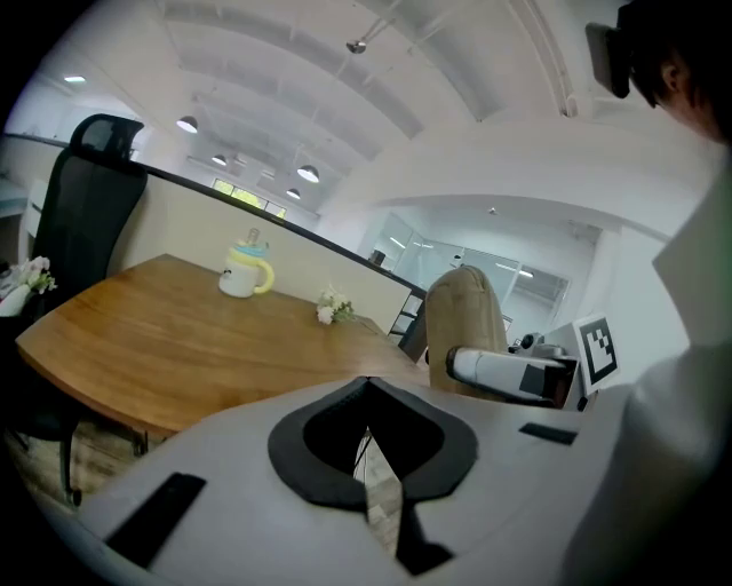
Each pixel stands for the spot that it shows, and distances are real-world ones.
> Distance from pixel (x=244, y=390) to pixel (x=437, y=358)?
291mm
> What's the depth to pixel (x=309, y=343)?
452mm
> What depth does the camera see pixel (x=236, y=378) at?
234mm
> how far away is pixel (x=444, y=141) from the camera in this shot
1975mm
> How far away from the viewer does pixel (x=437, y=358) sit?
146mm
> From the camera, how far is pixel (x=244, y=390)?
222mm
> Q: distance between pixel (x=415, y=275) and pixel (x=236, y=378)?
4290mm
